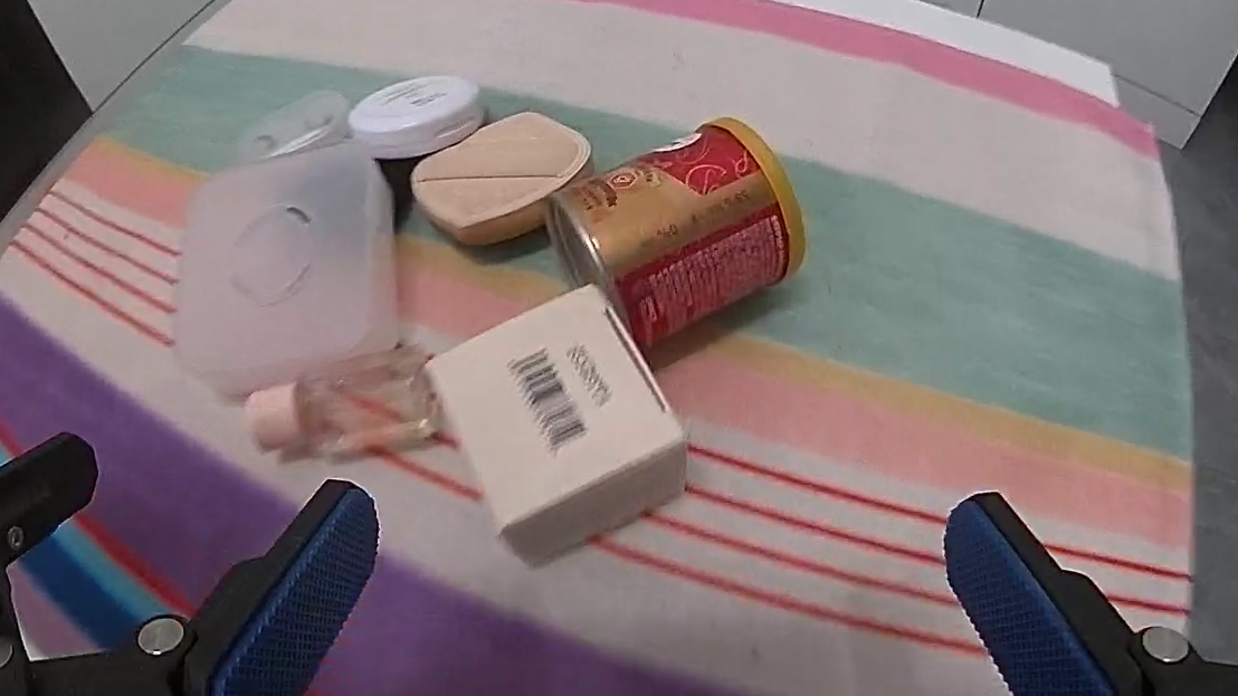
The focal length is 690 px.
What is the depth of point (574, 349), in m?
0.17
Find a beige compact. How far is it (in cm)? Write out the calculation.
Position in the image: (486, 188)
Edges: (431, 219), (583, 137)
Apparent size = √((583 - 431)² + (219 - 137)²) = 173 px
Physical size ≈ 6.2 cm
Distance from the camera = focal length × physical size / apparent size = 690 × 6.2 / 173 = 24.7 cm
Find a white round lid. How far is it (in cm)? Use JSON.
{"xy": [412, 117], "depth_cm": 24.7}
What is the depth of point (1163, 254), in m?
0.24
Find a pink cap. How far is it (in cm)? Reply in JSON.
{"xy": [269, 410], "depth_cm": 18.5}
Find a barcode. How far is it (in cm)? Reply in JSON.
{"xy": [542, 390], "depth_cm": 16.5}
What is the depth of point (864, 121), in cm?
28.0
